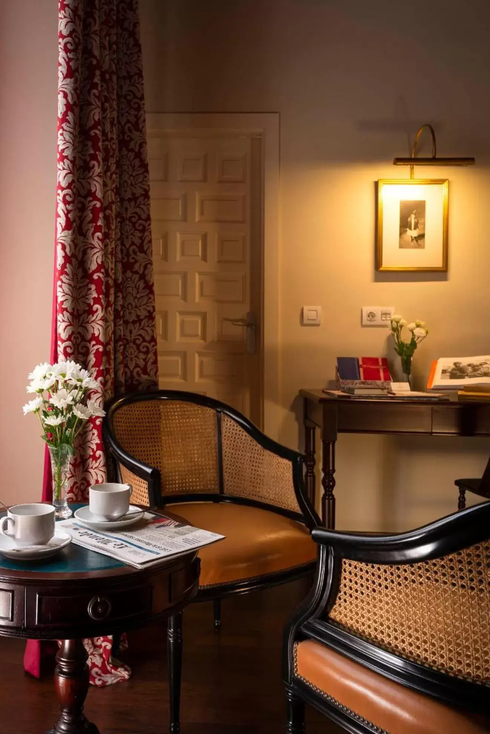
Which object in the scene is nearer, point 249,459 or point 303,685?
point 303,685

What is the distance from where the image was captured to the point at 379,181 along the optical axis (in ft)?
12.3

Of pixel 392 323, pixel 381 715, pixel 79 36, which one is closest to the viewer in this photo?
pixel 381 715

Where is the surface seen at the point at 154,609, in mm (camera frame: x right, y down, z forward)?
(-198, 533, 1508)

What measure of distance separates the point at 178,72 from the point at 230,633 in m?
2.84

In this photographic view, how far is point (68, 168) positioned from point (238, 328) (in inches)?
62.8

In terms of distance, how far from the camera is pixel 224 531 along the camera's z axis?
2.29 meters

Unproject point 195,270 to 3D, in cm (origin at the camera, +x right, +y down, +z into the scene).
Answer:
(-27, -53, 379)

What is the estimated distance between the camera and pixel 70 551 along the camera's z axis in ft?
5.28

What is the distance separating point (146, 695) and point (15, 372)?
52.8 inches

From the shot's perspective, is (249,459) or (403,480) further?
(403,480)

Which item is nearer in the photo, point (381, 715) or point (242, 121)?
point (381, 715)

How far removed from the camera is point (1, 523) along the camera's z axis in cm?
156

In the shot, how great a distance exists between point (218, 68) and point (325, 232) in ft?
3.47

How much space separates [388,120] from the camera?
12.4ft

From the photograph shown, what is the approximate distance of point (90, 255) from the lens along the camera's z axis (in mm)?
2491

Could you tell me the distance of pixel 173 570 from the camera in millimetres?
1569

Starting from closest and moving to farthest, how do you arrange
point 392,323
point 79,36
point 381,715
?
point 381,715 → point 79,36 → point 392,323

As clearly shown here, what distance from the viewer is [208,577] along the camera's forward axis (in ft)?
6.80

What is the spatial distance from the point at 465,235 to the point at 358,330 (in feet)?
2.56

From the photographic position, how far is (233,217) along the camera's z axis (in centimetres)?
379

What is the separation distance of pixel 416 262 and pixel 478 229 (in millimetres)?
387

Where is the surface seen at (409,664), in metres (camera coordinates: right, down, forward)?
(0.31, 0.56, 1.30)
